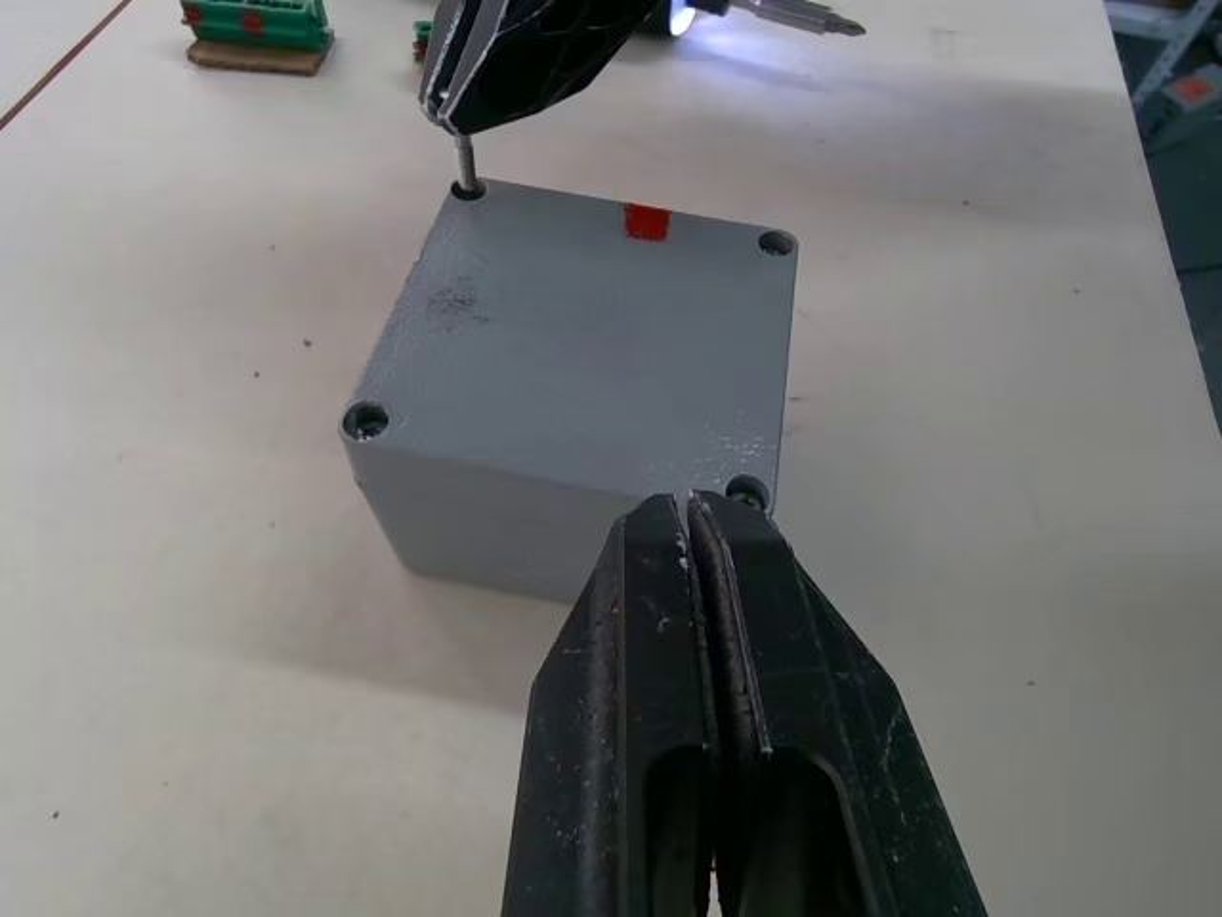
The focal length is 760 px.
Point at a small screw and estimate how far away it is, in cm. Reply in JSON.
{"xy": [466, 169], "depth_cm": 15.7}
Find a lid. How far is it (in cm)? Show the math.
Pixel: (571, 344)
Opposite edges: (396, 311), (784, 378)
Span in pixels = √((784 − 396)² + (378 − 311)²) = 394 px
Actual span ≈ 7.4 cm
Distance from the camera = focal length × actual span ÷ span in pixels = 760 × 7.4 ÷ 394 = 14.3 cm
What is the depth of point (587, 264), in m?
0.152
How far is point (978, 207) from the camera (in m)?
0.258
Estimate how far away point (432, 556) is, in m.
0.160
